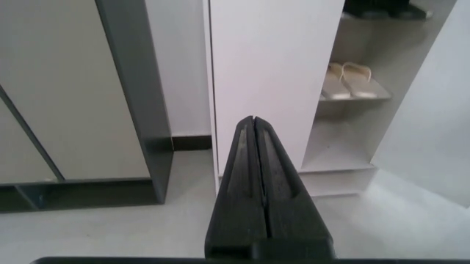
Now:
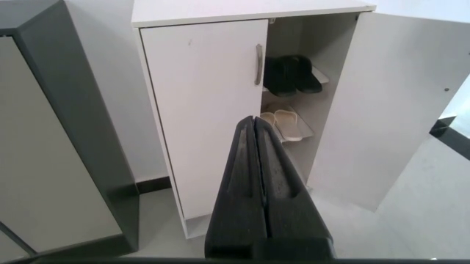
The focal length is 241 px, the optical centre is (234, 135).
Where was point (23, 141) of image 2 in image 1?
[60, 28]
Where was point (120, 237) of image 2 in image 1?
[148, 181]
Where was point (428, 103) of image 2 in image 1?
out of view
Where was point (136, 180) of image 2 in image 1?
[172, 134]
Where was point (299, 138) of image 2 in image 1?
[374, 96]
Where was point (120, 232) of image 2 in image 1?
[149, 176]
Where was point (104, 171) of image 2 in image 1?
[142, 98]
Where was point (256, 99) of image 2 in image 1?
[335, 14]
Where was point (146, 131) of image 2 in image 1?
[191, 76]
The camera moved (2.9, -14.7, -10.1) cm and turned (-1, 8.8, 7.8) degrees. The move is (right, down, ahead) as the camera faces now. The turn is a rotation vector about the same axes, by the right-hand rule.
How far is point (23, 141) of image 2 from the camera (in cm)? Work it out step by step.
Match in image 1: (60, 28)
Lens distortion: small
With the camera's turn undone = (60, 28) rotated by (1, -8.8, -7.8) degrees = (-22, 38)
Parallax in y = 38 - 141 = -103 px
Pixels from centre = 38 - 135 = -97 px
Depth = (focal length * move down - pixels from centre * move ahead) / parallax = (241 * (-14.7) - (-97) * (-10.1)) / (-103) = (-3542.7 - 979.7) / (-103) = -4522.4 / (-103) = 43.9 cm
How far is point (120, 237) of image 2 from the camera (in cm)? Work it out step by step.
Match in image 1: (148, 181)
Lens distortion: small
With the camera's turn undone = (148, 181) rotated by (1, -8.8, -7.8) degrees = (111, 194)
Parallax in y = 194 - 237 = -43 px
Pixels from centre = 194 - 135 = 59 px
Depth = (focal length * move down - pixels from centre * move ahead) / parallax = (241 * (-14.7) - 59 * (-10.1)) / (-43) = (-3542.7 - (-595.9)) / (-43) = -2946.8 / (-43) = 68.5 cm
